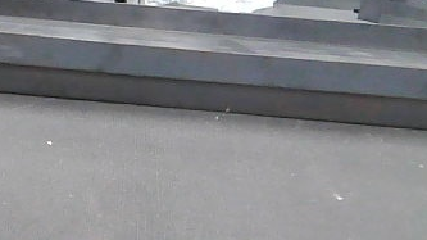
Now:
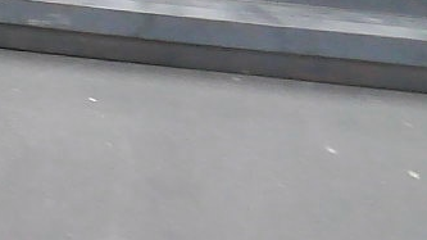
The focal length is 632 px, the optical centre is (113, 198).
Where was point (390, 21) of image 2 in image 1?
[378, 55]
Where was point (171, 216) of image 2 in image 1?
out of view
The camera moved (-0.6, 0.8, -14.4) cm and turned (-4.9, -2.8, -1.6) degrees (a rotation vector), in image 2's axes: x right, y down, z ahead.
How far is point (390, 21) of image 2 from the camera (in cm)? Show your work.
Same point in image 1: (378, 55)
Lens distortion: small
With the camera's turn undone = (378, 55) rotated by (4.9, 2.8, 1.6) degrees = (427, 1)
Shift in x = 427 - 390 = 37 px
Pixels from centre = 427 - 113 = 314 px
Depth = (focal length × move right - pixels from centre × move ahead) / shift = (632 × (-0.6) - 314 × (-14.4)) / 37 = (-379.2 - (-4521.6)) / 37 = 4142.4 / 37 = 112.0 cm
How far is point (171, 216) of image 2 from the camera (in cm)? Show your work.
Same point in image 1: out of view, so can't triangulate
Depth by eye ≈ 66.8 cm
